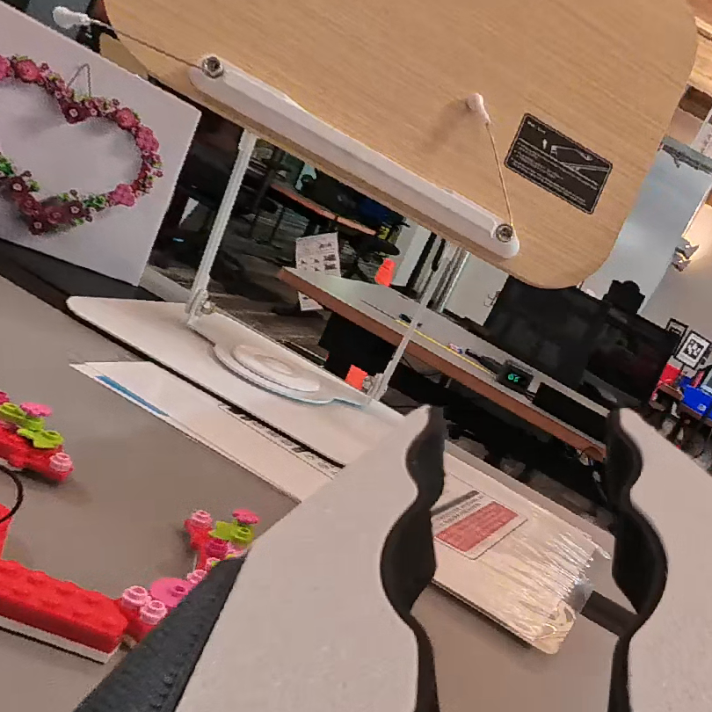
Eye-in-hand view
| pixel [477, 104] to pixel [652, 374] dist (centimeters) | 304.6 |
| pixel [275, 126] camera range (centimeters) | 48.3 |
| depth reading for pixel [47, 194] (centimeters) | 58.2 |
| estimated 3D distance, pixel [275, 126] to pixel [47, 194] (centimeters) | 19.0 |
